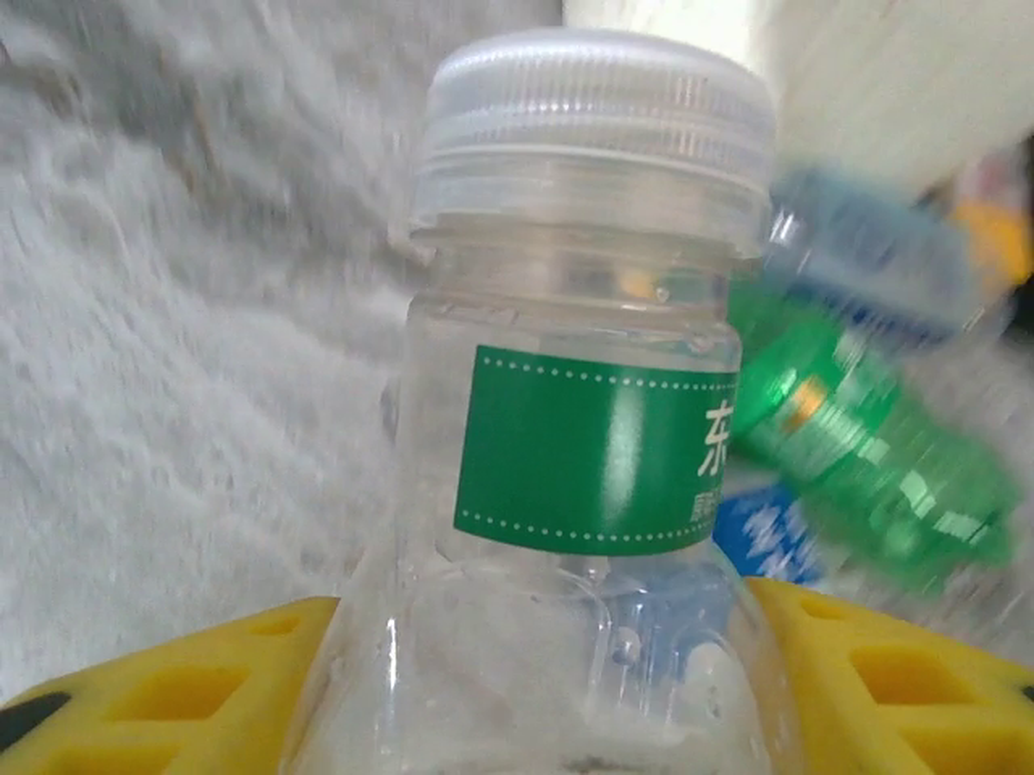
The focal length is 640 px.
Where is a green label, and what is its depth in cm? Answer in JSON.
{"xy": [593, 459], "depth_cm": 6.9}
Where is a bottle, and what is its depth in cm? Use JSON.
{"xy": [566, 625], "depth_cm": 6.8}
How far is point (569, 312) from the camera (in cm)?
7.2
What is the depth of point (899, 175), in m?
0.26
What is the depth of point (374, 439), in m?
0.22
